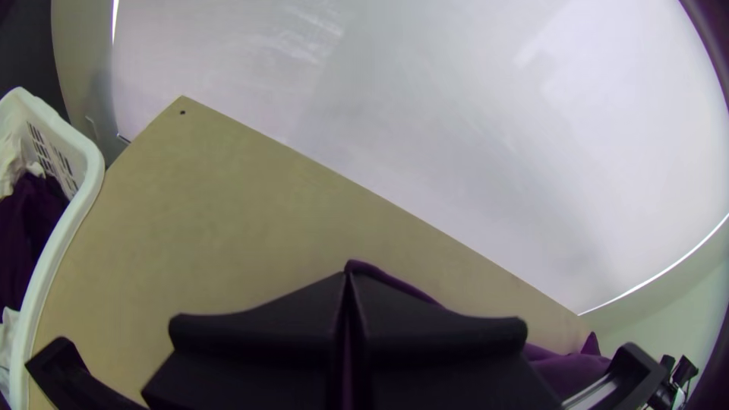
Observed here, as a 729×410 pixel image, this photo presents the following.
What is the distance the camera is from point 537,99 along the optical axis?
0.892 feet

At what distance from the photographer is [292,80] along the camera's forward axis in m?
0.357

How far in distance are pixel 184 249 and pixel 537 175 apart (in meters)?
0.507

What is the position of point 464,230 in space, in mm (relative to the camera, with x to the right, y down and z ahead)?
(250, 43, 513)

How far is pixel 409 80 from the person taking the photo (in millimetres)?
317

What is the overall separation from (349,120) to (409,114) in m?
0.094

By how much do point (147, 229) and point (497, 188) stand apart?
505 millimetres

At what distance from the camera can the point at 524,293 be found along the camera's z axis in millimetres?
392

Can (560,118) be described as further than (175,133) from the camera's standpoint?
Yes

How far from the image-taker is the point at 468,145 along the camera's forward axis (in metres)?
0.368

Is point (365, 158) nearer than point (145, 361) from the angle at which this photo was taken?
No

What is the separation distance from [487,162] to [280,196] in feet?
1.075

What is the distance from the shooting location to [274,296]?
213 millimetres

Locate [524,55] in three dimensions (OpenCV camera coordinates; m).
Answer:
(0.228, -0.198, 0.233)

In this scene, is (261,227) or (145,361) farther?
(261,227)

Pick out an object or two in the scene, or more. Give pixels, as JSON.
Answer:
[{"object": "shirt", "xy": [395, 281]}]

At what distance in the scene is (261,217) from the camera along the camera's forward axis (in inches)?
9.59

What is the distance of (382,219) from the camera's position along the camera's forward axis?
313mm
